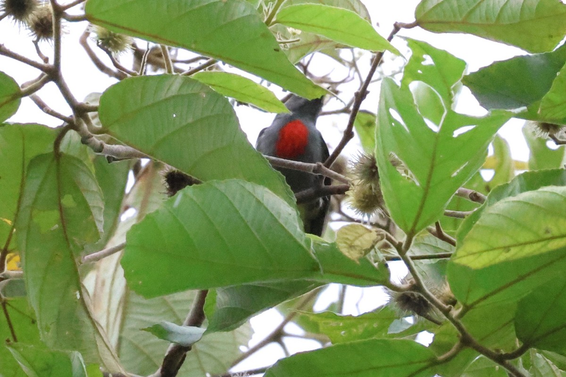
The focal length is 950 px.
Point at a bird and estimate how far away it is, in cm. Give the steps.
Position in the image: (300, 149)
Edges: (288, 99), (317, 234)
Apparent size = √((317 - 288)² + (234 - 99)²) = 138 px
Physical size ≈ 14.7 cm
Distance = focal length × physical size / apparent size = 950 × 14.7 / 138 = 101.2 cm
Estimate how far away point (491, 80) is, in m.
0.55
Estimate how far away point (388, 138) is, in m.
0.48
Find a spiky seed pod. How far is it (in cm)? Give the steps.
Position in the image: (112, 40)
Edges: (91, 30), (132, 48)
Apparent size = √((132 - 91)² + (48 - 30)²) = 45 px
Physical size ≈ 3.1 cm
Distance = focal length × physical size / apparent size = 950 × 3.1 / 45 = 65.4 cm
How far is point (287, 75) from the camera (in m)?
0.54
